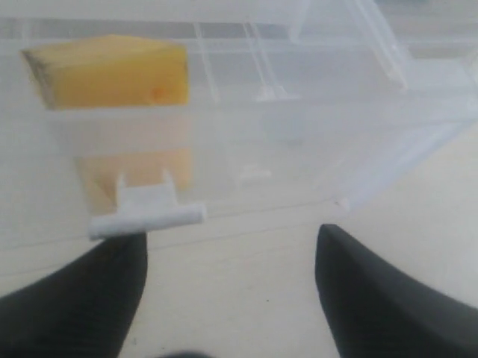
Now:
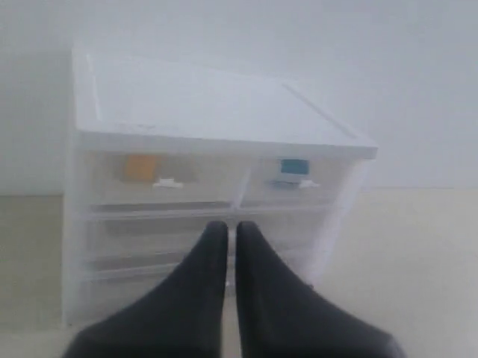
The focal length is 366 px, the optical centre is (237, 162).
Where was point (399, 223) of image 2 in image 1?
out of view
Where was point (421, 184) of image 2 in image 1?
out of view
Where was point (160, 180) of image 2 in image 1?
out of view
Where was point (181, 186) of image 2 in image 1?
out of view
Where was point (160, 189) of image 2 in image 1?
out of view
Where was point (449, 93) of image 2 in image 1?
out of view
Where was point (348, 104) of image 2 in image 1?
out of view
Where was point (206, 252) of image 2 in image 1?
on the gripper
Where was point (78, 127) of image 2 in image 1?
out of view
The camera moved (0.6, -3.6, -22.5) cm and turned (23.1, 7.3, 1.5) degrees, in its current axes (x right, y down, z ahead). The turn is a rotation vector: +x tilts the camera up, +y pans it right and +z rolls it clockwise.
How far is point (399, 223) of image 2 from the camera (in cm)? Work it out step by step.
Match in image 1: out of view, so can't triangulate
Estimated depth ≈ 75.8 cm
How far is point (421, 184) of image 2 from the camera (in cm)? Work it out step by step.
Match in image 1: out of view, so can't triangulate
Estimated depth ≈ 90.3 cm
